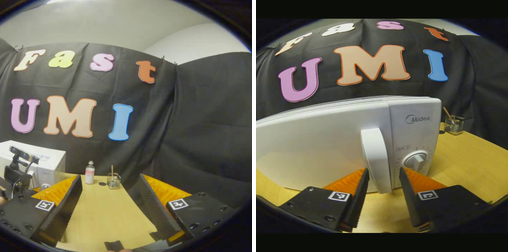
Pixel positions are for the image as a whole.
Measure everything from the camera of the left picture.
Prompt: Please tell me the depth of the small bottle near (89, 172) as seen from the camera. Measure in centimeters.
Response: 62.6 cm

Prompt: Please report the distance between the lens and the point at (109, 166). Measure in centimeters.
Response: 81.2 cm

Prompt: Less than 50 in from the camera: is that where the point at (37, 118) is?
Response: Yes

